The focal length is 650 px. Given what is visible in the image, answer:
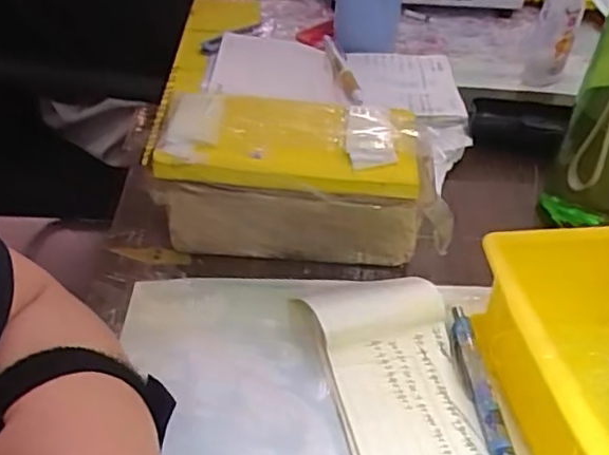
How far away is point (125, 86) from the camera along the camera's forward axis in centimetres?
73.3

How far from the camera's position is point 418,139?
39.6 cm

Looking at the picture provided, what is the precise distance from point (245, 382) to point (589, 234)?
210mm

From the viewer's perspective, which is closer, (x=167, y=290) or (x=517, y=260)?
(x=517, y=260)

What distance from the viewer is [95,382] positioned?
232mm

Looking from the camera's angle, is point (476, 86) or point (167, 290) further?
point (476, 86)

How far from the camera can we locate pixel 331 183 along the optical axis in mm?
374

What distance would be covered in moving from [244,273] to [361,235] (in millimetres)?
81

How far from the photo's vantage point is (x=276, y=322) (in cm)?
39.8

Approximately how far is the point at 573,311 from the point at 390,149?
0.146m

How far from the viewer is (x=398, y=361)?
0.374 m

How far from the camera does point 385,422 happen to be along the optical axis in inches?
13.49

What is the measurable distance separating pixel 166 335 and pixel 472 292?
200 mm

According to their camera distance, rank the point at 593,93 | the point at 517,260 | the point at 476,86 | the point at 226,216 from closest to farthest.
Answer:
the point at 517,260 < the point at 226,216 < the point at 593,93 < the point at 476,86

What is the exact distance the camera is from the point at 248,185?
378 millimetres

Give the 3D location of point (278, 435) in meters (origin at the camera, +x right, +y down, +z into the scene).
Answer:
(-0.013, 0.108, 0.336)

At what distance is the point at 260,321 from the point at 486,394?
0.457 feet

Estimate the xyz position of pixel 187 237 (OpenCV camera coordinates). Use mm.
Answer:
(-78, 6, 430)

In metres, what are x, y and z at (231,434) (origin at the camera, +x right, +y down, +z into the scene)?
(-0.038, 0.108, 0.336)

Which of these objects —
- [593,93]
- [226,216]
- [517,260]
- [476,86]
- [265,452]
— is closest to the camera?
[265,452]

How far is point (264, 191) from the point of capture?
1.256 ft

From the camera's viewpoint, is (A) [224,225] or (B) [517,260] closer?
(B) [517,260]

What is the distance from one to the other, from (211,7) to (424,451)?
0.649 m
